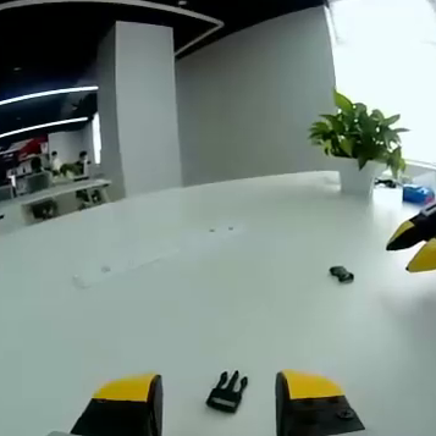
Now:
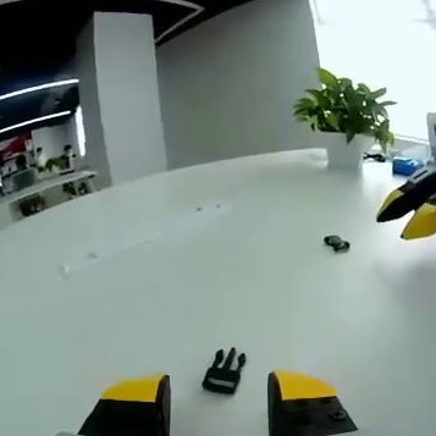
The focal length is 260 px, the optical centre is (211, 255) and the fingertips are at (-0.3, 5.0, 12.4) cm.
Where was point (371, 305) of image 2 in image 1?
[377, 332]
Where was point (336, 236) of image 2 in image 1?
[342, 267]
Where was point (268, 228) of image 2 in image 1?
[278, 254]
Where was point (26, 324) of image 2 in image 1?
[36, 331]
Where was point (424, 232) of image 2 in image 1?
[430, 266]
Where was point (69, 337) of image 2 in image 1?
[78, 348]
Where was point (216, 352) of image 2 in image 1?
[220, 374]
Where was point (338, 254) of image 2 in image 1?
[343, 285]
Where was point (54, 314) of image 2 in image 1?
[65, 324]
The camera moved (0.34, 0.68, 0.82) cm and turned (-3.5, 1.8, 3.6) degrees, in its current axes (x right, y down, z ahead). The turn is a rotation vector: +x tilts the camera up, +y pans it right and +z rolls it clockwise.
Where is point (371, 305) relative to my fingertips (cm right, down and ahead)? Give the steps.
In image 1: (377, 332)
Lens distortion: too large to triangulate
Estimated depth ≈ 17.8 cm
Right of the camera ≈ 13.0 cm
Down from the camera ≈ 4.1 cm
From the fingertips = (right, down, depth) - fingertips = (13.0, 4.1, 17.8) - (-0.3, 5.0, 12.4) = (13.3, -0.9, 5.4) cm
Between the fingers? no
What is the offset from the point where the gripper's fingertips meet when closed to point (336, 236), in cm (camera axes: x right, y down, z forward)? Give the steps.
In image 1: (342, 267)
Lens distortion: too large to triangulate
Estimated depth ≈ 27.9 cm
Right of the camera ≈ 14.7 cm
Down from the camera ≈ -2.3 cm
From the fingertips = (right, down, depth) - fingertips = (14.7, -2.3, 27.9) - (-0.3, 5.0, 12.4) = (15.0, -7.3, 15.5) cm
Between the fingers? no
